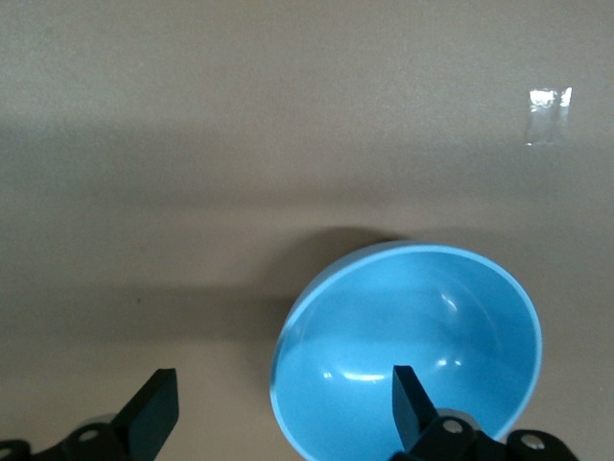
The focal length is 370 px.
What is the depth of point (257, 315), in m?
0.221
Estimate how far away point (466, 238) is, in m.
0.219
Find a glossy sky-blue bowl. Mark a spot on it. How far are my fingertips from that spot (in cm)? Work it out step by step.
Where the fingertips would meet: at (286, 375), depth ≈ 16.4 cm
Glossy sky-blue bowl: at (436, 309), depth ≈ 21.6 cm
Forward = object depth - fingertip depth = 21.6 - 16.4 = 5.2 cm
Right of the fingertips ≈ 8.4 cm
Down from the fingertips ≈ -1.8 cm
Total distance = √(forward² + right² + down²) = √(5.2² + 8.4² + (-1.8)²) = 10.0 cm
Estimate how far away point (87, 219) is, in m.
0.197
